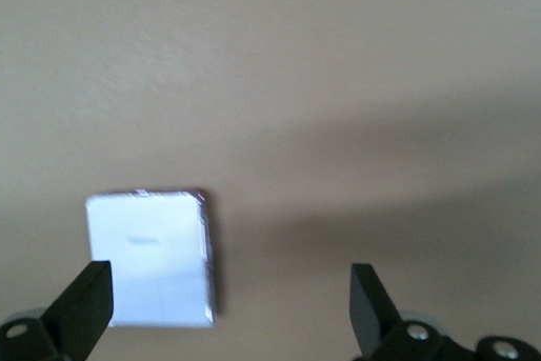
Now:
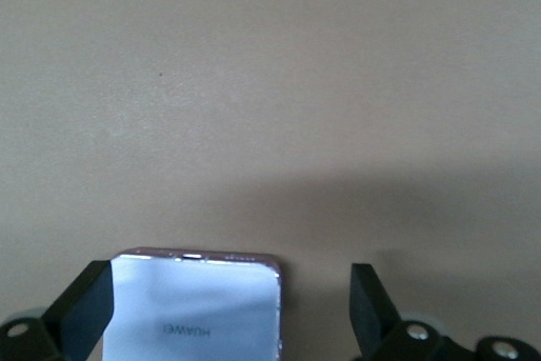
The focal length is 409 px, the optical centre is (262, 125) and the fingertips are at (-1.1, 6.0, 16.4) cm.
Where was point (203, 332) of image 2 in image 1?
[156, 243]
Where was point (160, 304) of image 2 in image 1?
[125, 227]
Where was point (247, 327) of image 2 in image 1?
[183, 243]
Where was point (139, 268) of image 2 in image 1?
[109, 206]
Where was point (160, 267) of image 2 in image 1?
[123, 204]
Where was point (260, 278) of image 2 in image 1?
[187, 205]
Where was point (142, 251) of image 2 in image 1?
[110, 192]
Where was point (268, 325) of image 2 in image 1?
[196, 241]
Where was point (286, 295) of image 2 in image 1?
[213, 217]
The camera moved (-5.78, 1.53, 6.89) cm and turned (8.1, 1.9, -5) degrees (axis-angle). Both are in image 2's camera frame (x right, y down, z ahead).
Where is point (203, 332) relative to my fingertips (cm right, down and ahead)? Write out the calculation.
Match in image 1: (156, 243)
Lens distortion: small
With the camera's turn undone = (156, 243) rotated by (-8.1, -1.9, 5) degrees = (122, 299)
Shift in x = 122 - 203 = -81 px
Pixels from centre = 122 - 262 = -140 px
Depth = (focal length × move right - pixels from centre × move ahead) / shift = (409 × (-5.78) - (-140) × 6.89) / (-81) = (-2364.02 - (-964.6)) / (-81) = -1399.42 / (-81) = 17.3 cm
Right of the camera = (x - centre x) × depth / focal length = (203 - 262) × 17.3 / 409 = -2.5 cm
Down from the camera = (y - centre y) × depth / focal length = (332 - 125) × 17.3 / 409 = 8.8 cm
Offset = (right, down, depth) - fingertips = (-2.5, 8.8, 17.3) - (-1.1, 6.0, 16.4) = (-1.4, 2.8, 0.9) cm
Would closing now pinch that exact spot? no
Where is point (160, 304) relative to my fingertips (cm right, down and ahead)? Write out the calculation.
Match in image 1: (125, 227)
Lens distortion: small
With the camera's turn undone = (125, 227) rotated by (-8.1, -1.9, 5) degrees = (92, 279)
Shift in x = 92 - 160 = -68 px
Pixels from centre = 92 - 262 = -170 px
Depth = (focal length × move right - pixels from centre × move ahead) / shift = (409 × (-5.78) - (-170) × 6.89) / (-68) = (-2364.02 - (-1171.3)) / (-68) = -1192.72 / (-68) = 17.5 cm
Right of the camera = (x - centre x) × depth / focal length = (160 - 262) × 17.5 / 409 = -4.4 cm
Down from the camera = (y - centre y) × depth / focal length = (304 - 125) × 17.5 / 409 = 7.7 cm
Offset = (right, down, depth) - fingertips = (-4.4, 7.7, 17.5) - (-1.1, 6.0, 16.4) = (-3.3, 1.7, 1.1) cm
Would closing now pinch that exact spot? no
